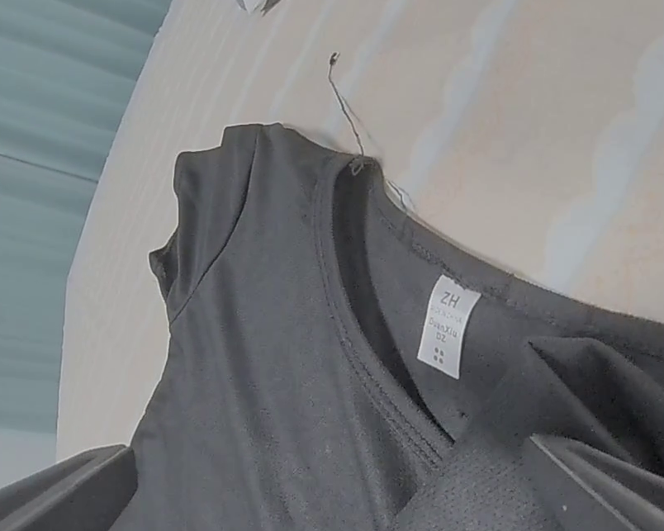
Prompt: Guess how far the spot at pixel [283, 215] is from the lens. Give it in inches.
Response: 9.6 in

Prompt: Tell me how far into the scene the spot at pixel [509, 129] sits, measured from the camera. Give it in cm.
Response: 14.5 cm

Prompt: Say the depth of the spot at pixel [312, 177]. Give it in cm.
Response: 22.5 cm

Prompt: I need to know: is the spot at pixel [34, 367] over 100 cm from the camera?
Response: Yes

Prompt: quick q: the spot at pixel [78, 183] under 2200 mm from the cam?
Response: Yes

